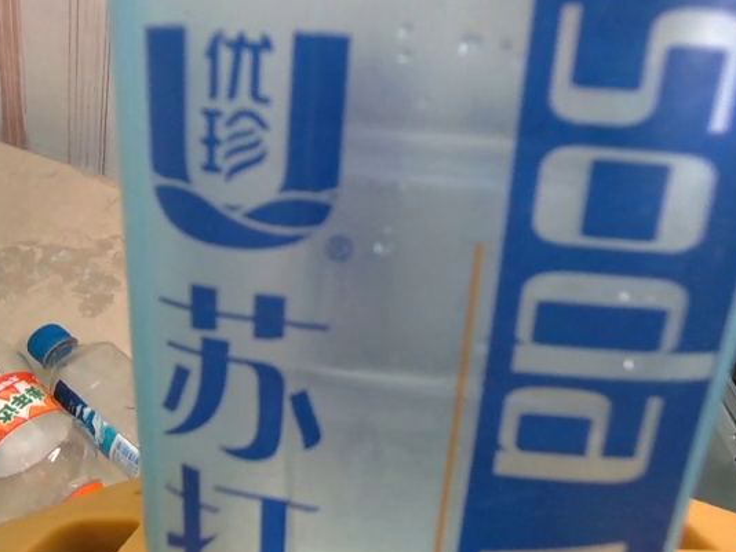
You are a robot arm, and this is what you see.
distance camera the point at (372, 192)

Maybe 5.2 cm.

Distance from camera: which is greater, the point at (75, 514) or the point at (120, 321)?

The farther one is the point at (120, 321).

Checking: how far is the point at (61, 24) from my camera right now?

About 61.3 cm.

please estimate depth for the point at (178, 463)

5.9 cm or so.

For this image, determine the depth of the point at (461, 369).

5.4 cm.

How much distance separates the camera from the point at (93, 307)?

Its depth is about 49.7 cm.

What's the as-the-crow-flies distance from the point at (178, 463) to the point at (120, 321)?

Close to 48.7 cm.

Roughly how far is the point at (461, 369) from the point at (372, 192) in the actual scene?

I'd say 2.0 cm.

